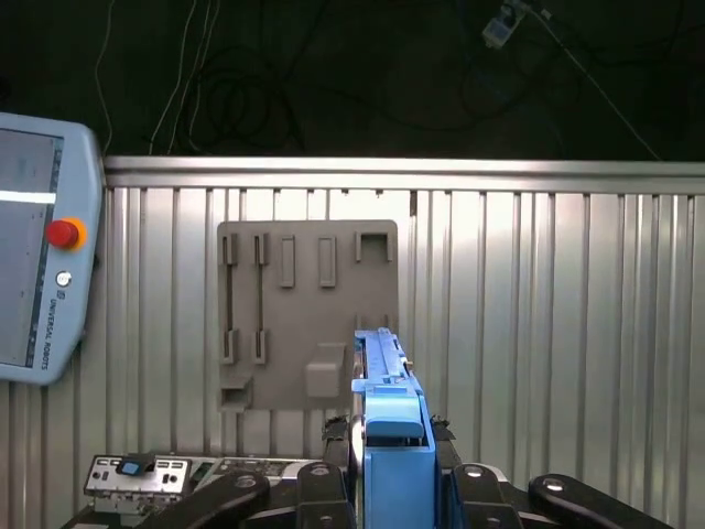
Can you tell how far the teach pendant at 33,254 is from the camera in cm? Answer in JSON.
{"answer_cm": 48}
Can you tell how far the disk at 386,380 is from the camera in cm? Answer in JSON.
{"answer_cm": 16}
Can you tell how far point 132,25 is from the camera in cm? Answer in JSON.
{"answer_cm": 136}
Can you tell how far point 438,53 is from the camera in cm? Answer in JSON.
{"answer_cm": 131}
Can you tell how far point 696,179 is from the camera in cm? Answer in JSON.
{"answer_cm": 50}
